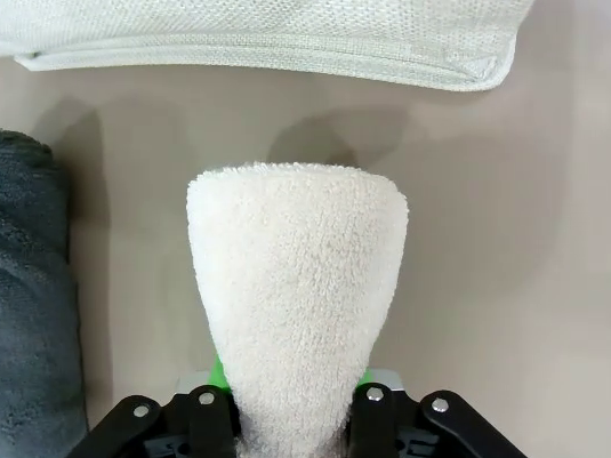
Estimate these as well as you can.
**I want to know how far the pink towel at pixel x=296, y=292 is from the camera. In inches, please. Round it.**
approx. 4 inches

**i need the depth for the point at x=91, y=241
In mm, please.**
approx. 209 millimeters

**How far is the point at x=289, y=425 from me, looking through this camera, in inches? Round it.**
approx. 4 inches

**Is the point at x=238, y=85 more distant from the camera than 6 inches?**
yes

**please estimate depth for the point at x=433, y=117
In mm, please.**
approx. 166 millimeters

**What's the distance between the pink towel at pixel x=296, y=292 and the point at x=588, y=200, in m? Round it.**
approx. 0.14 meters

